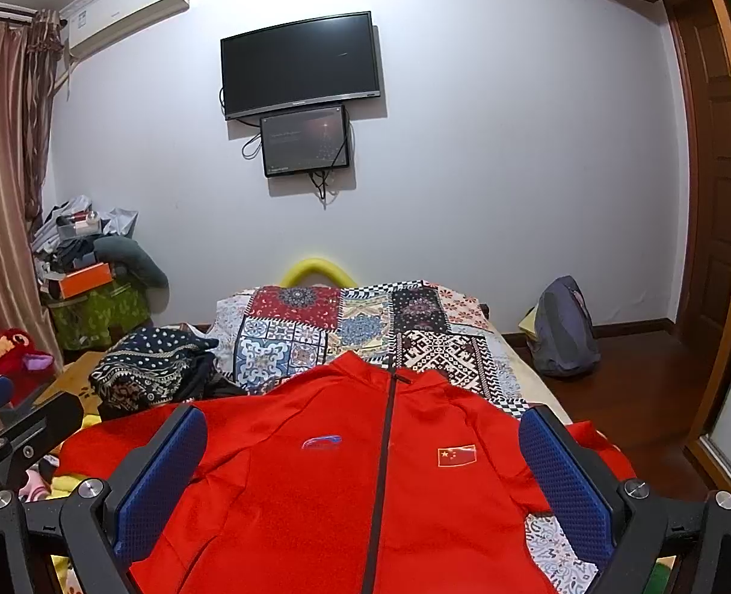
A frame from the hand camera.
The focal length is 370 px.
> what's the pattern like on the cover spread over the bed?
patchwork of ornate printed squares
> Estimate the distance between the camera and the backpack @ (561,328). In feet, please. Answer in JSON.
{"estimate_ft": 5.0}
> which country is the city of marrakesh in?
marrakesh is in morocco.
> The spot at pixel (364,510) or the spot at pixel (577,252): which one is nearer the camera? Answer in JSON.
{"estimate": "spot at pixel (364,510)"}
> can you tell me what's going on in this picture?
a red zip-up jacket is laid out on a bed between two gripper arms, in a bedroom with two screens on the wall.
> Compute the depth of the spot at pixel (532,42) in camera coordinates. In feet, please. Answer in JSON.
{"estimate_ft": 4.4}
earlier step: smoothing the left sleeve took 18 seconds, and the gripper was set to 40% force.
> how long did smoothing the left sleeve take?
18 seconds
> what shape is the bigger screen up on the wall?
a wide rectangle
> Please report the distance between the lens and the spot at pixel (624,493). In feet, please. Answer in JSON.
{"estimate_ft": 0.2}
